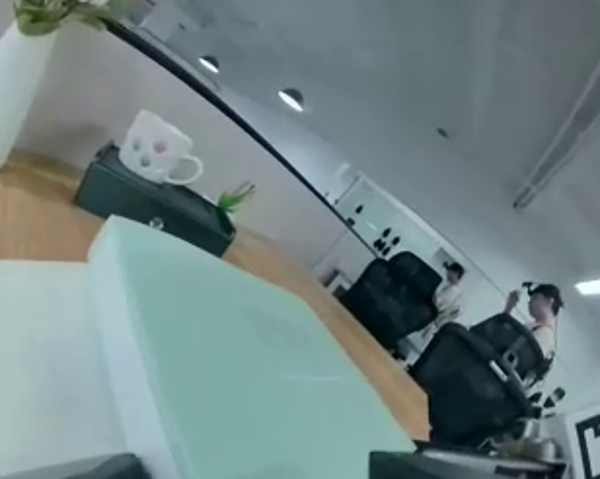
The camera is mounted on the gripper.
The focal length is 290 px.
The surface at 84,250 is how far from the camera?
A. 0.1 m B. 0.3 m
B. 0.3 m
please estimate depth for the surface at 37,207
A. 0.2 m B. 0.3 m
B. 0.3 m
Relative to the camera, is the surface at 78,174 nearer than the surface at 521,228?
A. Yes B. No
A. Yes
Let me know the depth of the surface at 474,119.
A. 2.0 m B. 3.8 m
B. 3.8 m
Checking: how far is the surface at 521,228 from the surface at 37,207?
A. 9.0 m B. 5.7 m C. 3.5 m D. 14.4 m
B. 5.7 m
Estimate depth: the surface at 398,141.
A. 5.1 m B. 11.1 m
A. 5.1 m
